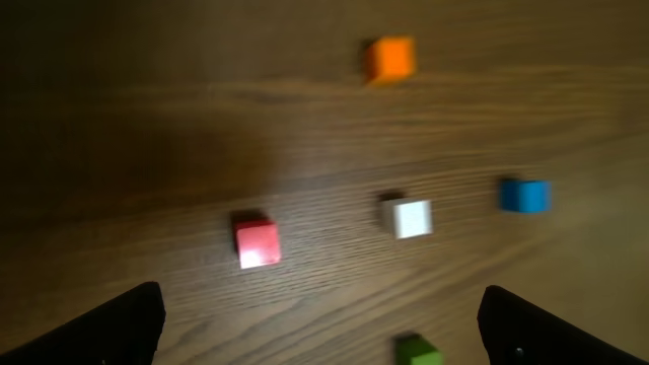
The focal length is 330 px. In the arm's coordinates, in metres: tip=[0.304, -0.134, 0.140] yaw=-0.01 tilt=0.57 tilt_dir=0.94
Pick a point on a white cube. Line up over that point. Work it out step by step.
White cube: pixel (407, 212)
Where the gripper would land: (262, 235)
Error right in the image ≈ 0.110 m
Error up in the image ≈ 0.012 m
Image right, in the arm's axes = (cos(yaw), sin(yaw)) = (cos(-0.01), sin(-0.01)) = (1.000, -0.010)
Image up, in the arm's axes = (-sin(yaw), cos(yaw)) = (0.010, 1.000)
Move = error right × image right + error up × image up = 0.110 × (1.000, -0.010) + 0.012 × (0.010, 1.000) = (0.110, 0.011) m
New position = tip + move = (0.304, -0.134) + (0.110, 0.011) = (0.414, -0.123) m
Distance to move = √(0.110² + 0.011²) = 0.111 m
Lined up before moving (within 0.02 m)? 0.111 ≥ 0.02, so no
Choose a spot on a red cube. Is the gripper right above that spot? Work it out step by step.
Red cube: pixel (258, 236)
Where the gripper would land: (262, 235)
Error right in the image ≈ -0.003 m
Error up in the image ≈ -0.002 m
Image right, in the arm's axes = (cos(yaw), sin(yaw)) = (cos(-0.01), sin(-0.01)) = (1.000, -0.010)
Image up, in the arm's axes = (-sin(yaw), cos(yaw)) = (0.010, 1.000)
Move = error right × image right + error up × image up = -0.003 × (1.000, -0.010) + (-0.002) × (0.010, 1.000) = (-0.003, -0.002) m
New position = tip + move = (0.304, -0.134) + (-0.003, -0.002) = (0.301, -0.136) m
Distance to move = √((-0.003)² + (-0.002)²) = 0.004 m
Lined up (within 0.02 m)? 0.004 < 0.02, so yes
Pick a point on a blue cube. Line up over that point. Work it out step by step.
Blue cube: pixel (523, 194)
Where the gripper would land: (262, 235)
Error right in the image ≈ 0.221 m
Error up in the image ≈ 0.026 m
Image right, in the arm's axes = (cos(yaw), sin(yaw)) = (cos(-0.01), sin(-0.01)) = (1.000, -0.010)
Image up, in the arm's axes = (-sin(yaw), cos(yaw)) = (0.010, 1.000)
Move = error right × image right + error up × image up = 0.221 × (1.000, -0.010) + 0.026 × (0.010, 1.000) = (0.221, 0.024) m
New position = tip + move = (0.304, -0.134) + (0.221, 0.024) = (0.525, -0.110) m
Distance to move = √(0.221² + 0.024²) = 0.222 m
Lined up before moving (within 0.02 m)? 0.222 ≥ 0.02, so no
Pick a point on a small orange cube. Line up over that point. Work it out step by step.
Small orange cube: pixel (390, 52)
Where the gripper would land: (262, 235)
Error right in the image ≈ 0.091 m
Error up in the image ≈ 0.130 m
Image right, in the arm's axes = (cos(yaw), sin(yaw)) = (cos(-0.01), sin(-0.01)) = (1.000, -0.010)
Image up, in the arm's axes = (-sin(yaw), cos(yaw)) = (0.010, 1.000)
Move = error right × image right + error up × image up = 0.091 × (1.000, -0.010) + 0.130 × (0.010, 1.000) = (0.092, 0.129) m
New position = tip + move = (0.304, -0.134) + (0.092, 0.129) = (0.396, -0.005) m
Distance to move = √(0.092² + 0.129²) = 0.158 m
Lined up before moving (within 0.02 m)? 0.158 ≥ 0.02, so no
